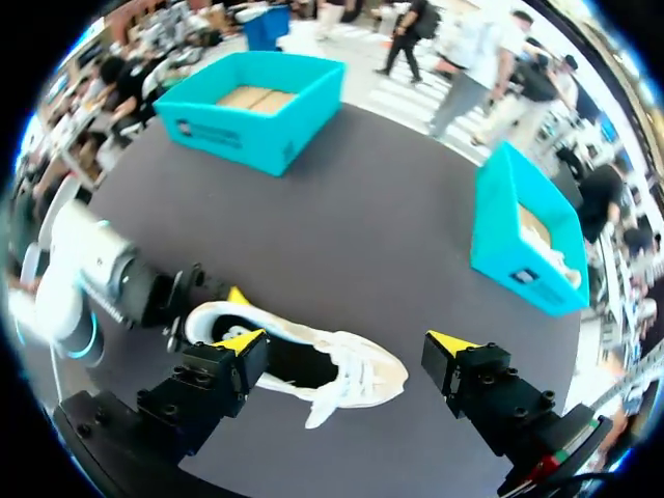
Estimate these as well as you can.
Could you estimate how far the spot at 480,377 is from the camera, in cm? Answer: 6.1 centimetres
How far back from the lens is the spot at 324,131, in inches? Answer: 17.7 inches
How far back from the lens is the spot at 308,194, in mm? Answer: 383 millimetres
